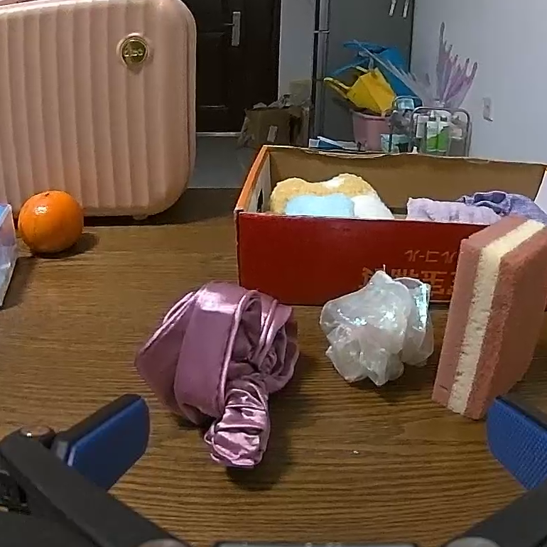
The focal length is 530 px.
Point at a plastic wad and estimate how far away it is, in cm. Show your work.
Position in the image: (376, 326)
Endpoints: (327, 357), (429, 302)
Apparent size = √((429 - 327)² + (357 - 302)²) = 116 px
Physical size ≈ 6.6 cm
Distance from the camera = focal length · physical size / apparent size = 530 · 6.6 / 116 = 30.2 cm
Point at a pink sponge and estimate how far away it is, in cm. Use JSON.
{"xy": [493, 319], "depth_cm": 25.3}
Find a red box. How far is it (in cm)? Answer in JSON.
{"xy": [393, 255], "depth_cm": 37.1}
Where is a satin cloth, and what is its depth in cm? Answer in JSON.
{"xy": [223, 361], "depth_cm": 23.5}
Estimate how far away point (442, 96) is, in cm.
239.3
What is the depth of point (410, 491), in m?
0.233
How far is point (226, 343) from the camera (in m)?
0.236
